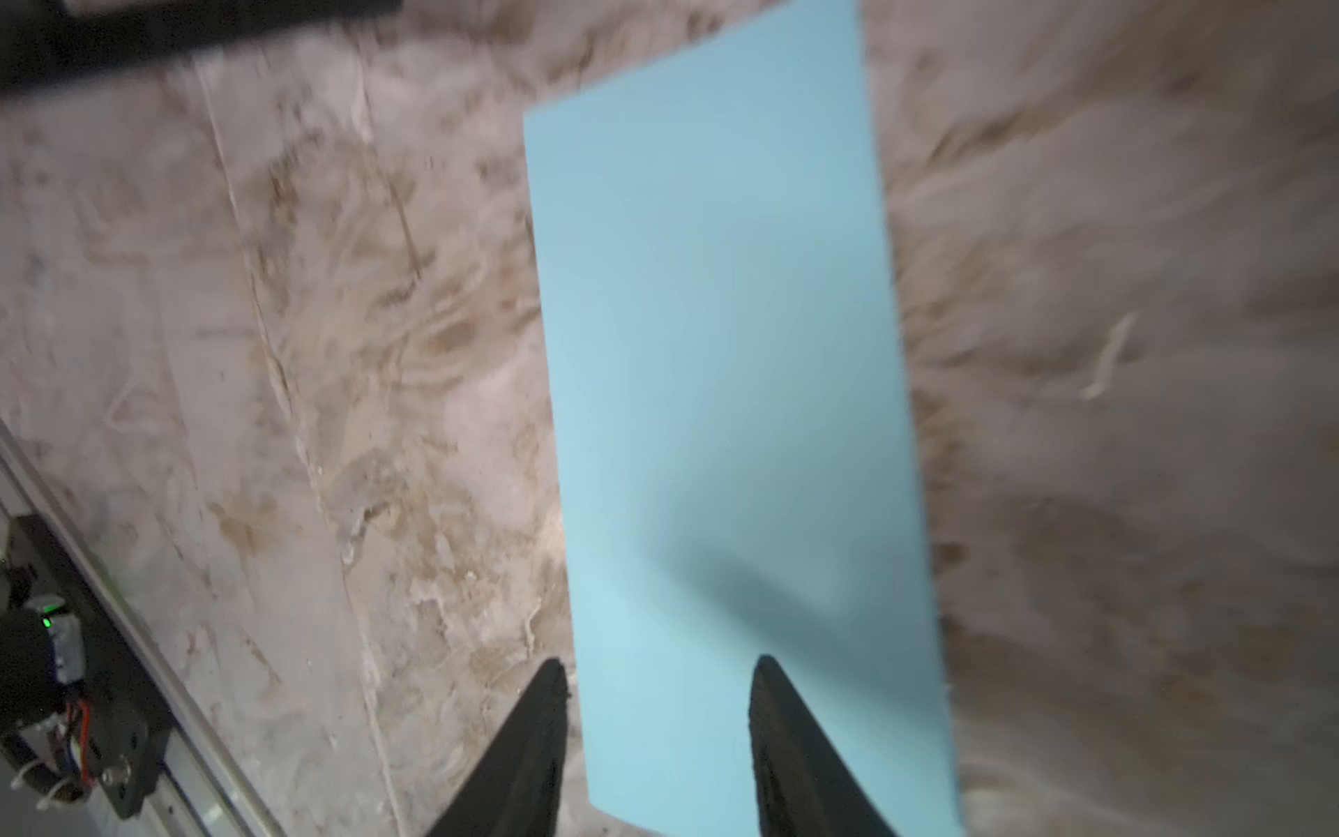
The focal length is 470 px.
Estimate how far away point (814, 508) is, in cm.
12.1
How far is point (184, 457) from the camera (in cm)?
24.2
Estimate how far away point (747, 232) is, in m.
0.126
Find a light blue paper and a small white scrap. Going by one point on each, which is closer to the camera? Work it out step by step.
Light blue paper: at (732, 416), depth ≈ 12.9 cm
Small white scrap: at (1118, 335), depth ≈ 9.6 cm
Depths: 9.6 < 12.9
Closer: small white scrap
